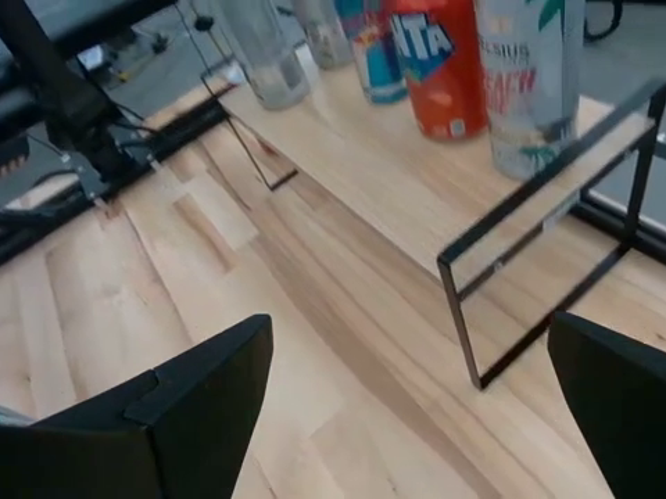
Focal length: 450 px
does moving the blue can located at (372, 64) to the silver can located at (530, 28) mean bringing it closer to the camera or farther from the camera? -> Closer.
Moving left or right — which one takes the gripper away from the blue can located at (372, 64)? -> Right.
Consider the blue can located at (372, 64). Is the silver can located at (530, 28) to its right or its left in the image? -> Right.
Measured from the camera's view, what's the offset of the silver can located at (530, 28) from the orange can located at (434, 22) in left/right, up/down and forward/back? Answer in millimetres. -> Right by 42mm, down by 31mm, back by 54mm.
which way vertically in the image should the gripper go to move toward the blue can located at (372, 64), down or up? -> Up.
